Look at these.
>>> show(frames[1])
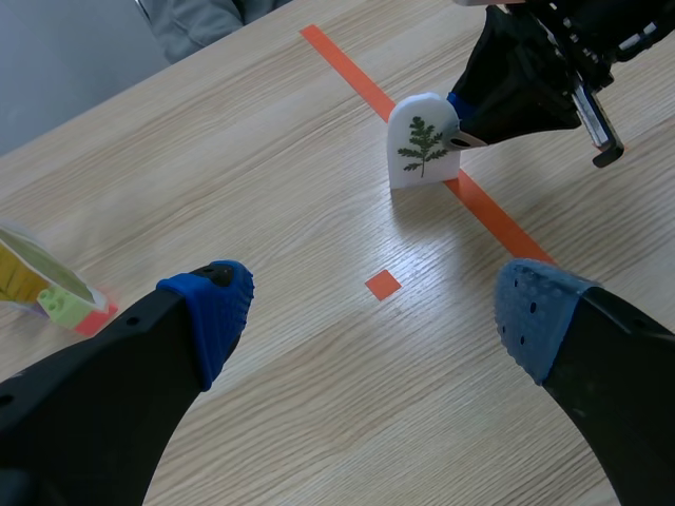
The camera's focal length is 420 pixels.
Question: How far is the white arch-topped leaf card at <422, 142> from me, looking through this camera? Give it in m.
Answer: approximately 0.303 meters

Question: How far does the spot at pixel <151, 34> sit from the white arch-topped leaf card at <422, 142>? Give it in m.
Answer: approximately 0.781 meters

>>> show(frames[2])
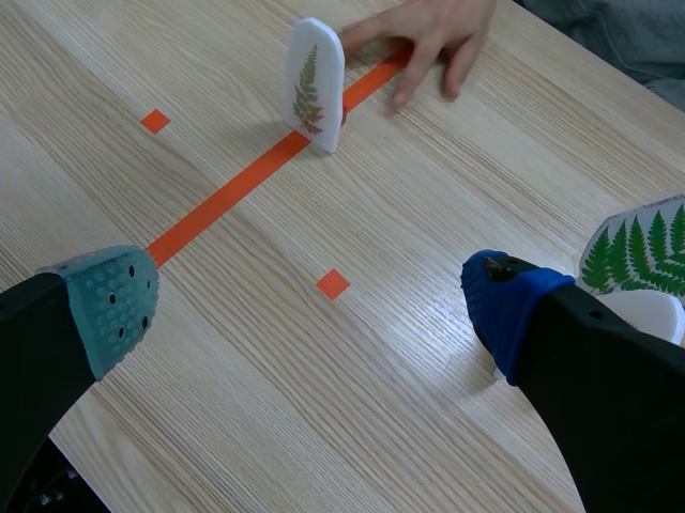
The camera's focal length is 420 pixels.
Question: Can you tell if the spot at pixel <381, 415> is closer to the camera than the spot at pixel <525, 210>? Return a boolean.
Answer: true

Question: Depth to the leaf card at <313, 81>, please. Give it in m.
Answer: approximately 0.312 meters

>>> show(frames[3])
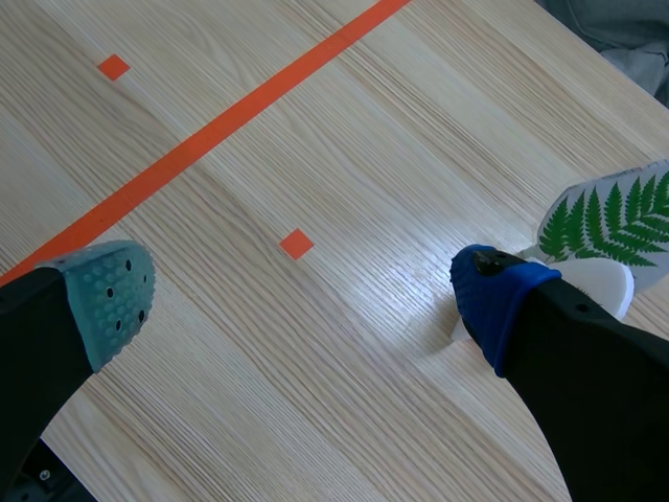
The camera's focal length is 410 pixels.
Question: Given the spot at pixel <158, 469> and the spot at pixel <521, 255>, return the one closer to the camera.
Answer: the spot at pixel <158, 469>

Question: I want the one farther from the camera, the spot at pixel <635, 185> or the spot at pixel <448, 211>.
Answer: the spot at pixel <448, 211>

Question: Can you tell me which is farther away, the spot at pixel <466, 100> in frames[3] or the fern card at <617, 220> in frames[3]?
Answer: the spot at pixel <466, 100> in frames[3]

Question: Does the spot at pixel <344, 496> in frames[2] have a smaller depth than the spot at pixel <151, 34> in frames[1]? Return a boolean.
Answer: true

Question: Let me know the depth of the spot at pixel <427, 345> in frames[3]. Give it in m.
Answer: approximately 0.316 meters

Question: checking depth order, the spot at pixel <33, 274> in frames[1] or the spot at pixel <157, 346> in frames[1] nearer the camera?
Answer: the spot at pixel <157, 346> in frames[1]

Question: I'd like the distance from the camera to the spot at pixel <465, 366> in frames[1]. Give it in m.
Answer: approximately 0.275 meters

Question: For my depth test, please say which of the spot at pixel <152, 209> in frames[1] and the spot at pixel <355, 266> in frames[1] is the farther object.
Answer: the spot at pixel <152, 209> in frames[1]

